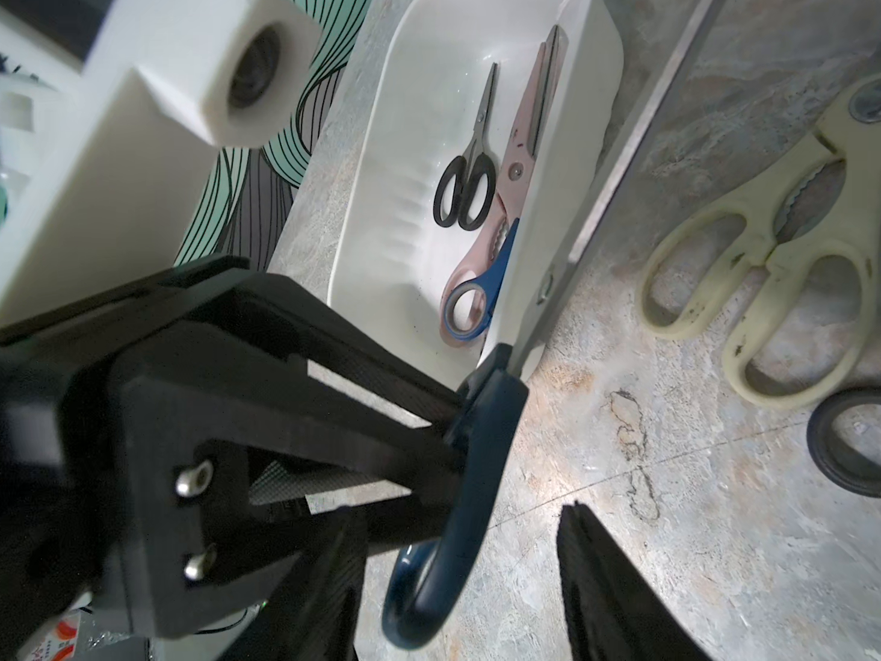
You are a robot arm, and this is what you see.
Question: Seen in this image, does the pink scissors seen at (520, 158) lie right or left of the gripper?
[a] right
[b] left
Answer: a

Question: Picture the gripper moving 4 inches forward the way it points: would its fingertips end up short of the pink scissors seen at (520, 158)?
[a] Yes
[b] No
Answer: a

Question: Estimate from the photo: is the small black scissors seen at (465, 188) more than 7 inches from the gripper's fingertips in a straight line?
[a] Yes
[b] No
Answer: a

